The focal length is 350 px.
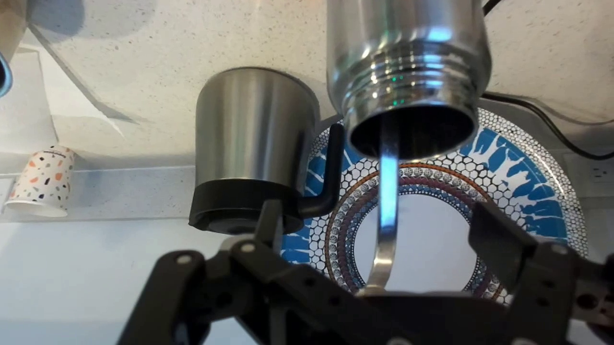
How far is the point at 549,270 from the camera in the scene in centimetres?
9.6

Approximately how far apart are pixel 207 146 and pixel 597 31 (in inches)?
17.02

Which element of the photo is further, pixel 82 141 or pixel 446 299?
pixel 82 141

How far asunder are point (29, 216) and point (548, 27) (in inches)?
36.09

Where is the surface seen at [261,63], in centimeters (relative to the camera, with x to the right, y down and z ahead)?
(-5.7, -13.0, 41.4)

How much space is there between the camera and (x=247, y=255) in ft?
0.361

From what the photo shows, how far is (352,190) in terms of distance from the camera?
509 millimetres

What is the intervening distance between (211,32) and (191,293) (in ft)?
1.102

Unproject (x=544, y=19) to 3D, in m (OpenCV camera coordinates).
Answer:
(0.232, -0.153, 0.347)

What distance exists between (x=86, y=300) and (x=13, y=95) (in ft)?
1.241

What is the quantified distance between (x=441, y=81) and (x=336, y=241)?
0.412 m

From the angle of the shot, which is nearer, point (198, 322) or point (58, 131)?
point (198, 322)

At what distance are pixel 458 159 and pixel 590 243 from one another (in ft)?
0.932

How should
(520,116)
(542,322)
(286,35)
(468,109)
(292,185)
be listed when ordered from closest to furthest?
(542,322) < (468,109) < (286,35) < (292,185) < (520,116)

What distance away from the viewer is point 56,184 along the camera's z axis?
603mm

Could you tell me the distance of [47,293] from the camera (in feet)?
2.150

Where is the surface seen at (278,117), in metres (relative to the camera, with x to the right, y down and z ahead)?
(-0.037, -0.066, 0.415)

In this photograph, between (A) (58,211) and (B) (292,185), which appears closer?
(B) (292,185)

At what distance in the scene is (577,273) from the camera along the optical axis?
0.102 metres

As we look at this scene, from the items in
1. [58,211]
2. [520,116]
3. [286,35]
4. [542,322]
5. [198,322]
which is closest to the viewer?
[542,322]

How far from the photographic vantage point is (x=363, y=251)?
0.519m

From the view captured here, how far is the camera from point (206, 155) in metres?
0.408

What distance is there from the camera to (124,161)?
680 millimetres
